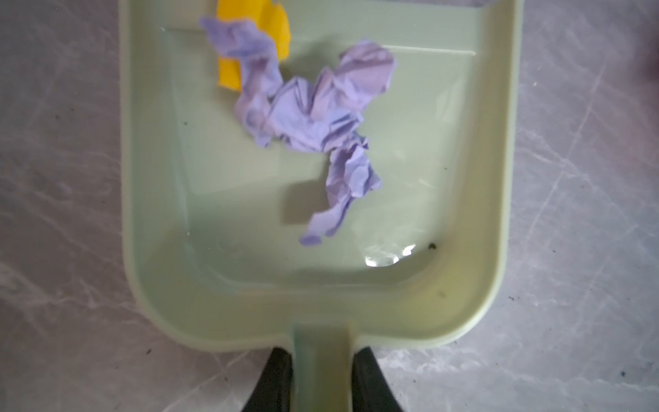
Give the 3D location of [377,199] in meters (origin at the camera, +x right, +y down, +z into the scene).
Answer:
(0.023, -0.001, 0.093)

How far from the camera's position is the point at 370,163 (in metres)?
0.086

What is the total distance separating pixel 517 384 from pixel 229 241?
0.150m

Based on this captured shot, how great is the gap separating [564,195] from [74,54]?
0.661ft

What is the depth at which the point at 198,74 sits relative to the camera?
83 millimetres

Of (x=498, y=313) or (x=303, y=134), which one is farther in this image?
(x=498, y=313)

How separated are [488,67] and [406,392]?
0.136m

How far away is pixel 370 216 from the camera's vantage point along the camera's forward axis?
93mm

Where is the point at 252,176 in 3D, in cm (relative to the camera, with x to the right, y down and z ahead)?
(-2.6, -0.9, 8.8)

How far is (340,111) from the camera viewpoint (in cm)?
7.9

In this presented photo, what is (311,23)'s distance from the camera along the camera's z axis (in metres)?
0.083

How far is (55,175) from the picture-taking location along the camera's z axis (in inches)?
3.38

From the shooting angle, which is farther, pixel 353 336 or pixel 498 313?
pixel 498 313

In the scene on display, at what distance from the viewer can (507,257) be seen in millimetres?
104

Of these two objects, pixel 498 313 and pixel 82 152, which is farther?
pixel 498 313

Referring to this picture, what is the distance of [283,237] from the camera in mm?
92

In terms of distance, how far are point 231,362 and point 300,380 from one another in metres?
0.043
